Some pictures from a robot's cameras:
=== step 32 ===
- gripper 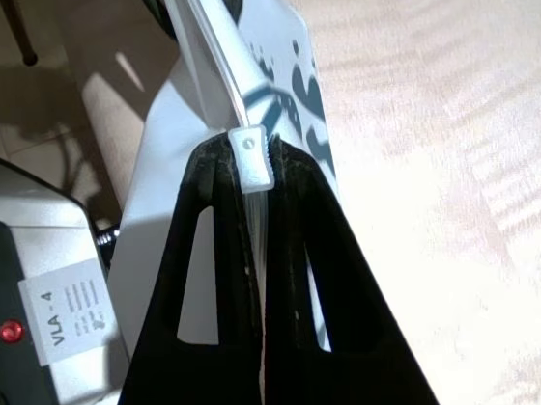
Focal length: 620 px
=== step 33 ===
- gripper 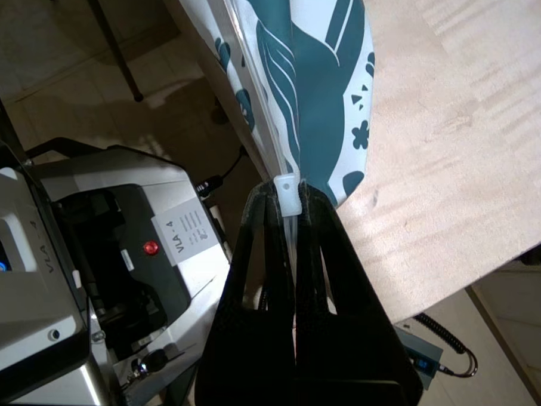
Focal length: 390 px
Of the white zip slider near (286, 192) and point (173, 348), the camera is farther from point (173, 348).
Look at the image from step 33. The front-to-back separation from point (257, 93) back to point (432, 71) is 130 mm.
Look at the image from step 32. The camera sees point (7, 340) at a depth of 697 mm.
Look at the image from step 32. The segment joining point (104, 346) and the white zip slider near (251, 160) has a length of 656 mm.
